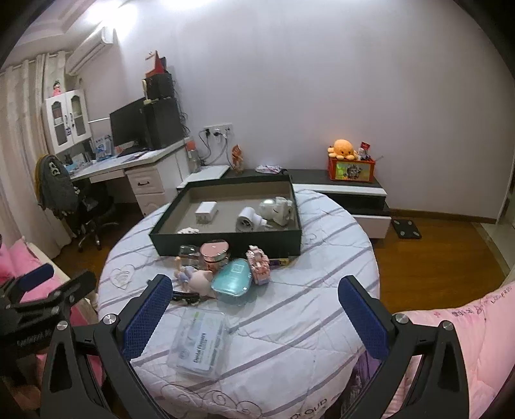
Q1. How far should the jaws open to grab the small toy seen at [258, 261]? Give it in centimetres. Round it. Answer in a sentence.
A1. The width of the small toy seen at [258, 261] is 3 cm.

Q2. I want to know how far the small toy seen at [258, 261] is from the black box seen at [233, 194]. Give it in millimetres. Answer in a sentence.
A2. The estimated distance from the black box seen at [233, 194] to the small toy seen at [258, 261] is 293 mm.

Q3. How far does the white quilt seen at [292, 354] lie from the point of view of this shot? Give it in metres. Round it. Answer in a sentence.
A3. The depth of the white quilt seen at [292, 354] is 0.19 m.

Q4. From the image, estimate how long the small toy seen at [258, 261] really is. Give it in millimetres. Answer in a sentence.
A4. The length of the small toy seen at [258, 261] is about 58 mm.

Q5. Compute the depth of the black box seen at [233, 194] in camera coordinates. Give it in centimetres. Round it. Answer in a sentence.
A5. The depth of the black box seen at [233, 194] is 53 cm.

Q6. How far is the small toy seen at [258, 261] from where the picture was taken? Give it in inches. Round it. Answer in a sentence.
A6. The small toy seen at [258, 261] lies at roughly 11 in from the camera.

